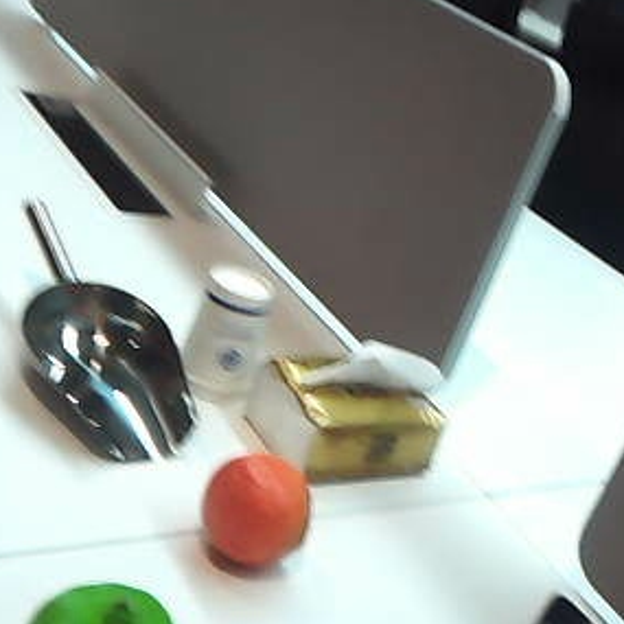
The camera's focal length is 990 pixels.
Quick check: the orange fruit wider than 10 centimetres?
no

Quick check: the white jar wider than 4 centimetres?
yes

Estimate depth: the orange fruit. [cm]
Maybe 64 centimetres.

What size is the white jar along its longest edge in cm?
Looks like 11 centimetres.

